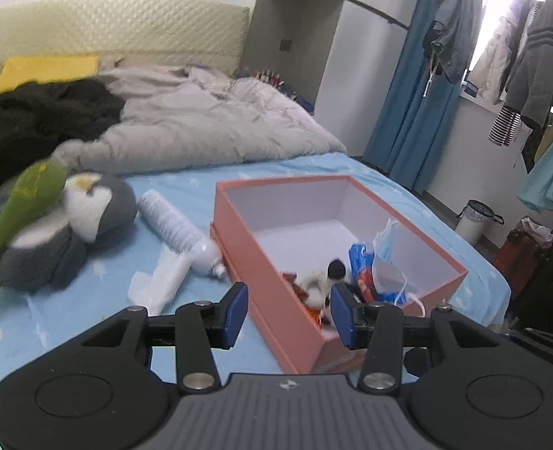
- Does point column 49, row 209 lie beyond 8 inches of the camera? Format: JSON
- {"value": true}
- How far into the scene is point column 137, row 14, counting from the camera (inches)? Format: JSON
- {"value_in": 54.1}
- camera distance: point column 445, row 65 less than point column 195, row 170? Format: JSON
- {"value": false}
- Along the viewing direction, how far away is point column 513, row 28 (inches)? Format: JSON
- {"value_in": 38.1}
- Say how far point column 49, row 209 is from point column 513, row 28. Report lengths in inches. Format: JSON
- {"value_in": 76.7}
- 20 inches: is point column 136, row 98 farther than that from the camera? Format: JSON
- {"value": true}
